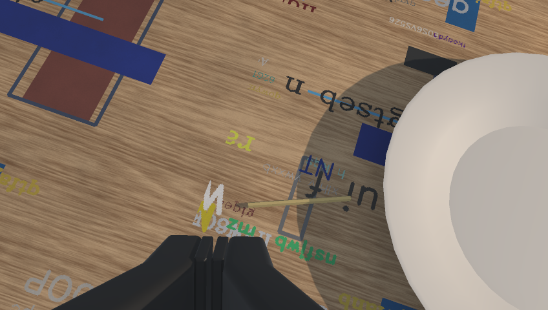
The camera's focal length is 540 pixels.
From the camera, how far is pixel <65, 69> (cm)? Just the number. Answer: 38.6
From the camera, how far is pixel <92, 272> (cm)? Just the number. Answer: 33.2
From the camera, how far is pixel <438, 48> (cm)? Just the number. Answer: 43.7
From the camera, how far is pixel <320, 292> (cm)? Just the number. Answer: 34.5
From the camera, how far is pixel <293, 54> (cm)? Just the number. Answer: 41.6
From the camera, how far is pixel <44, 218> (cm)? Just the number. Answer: 34.2
